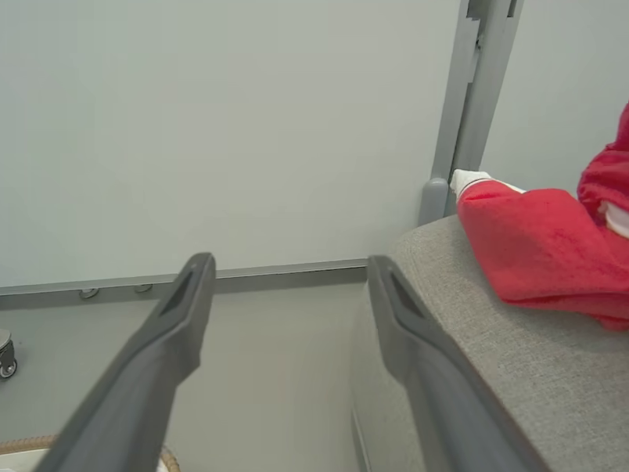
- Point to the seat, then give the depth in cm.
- (527, 383), 23.2 centimeters
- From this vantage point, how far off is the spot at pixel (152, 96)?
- Around 50.2 centimeters.
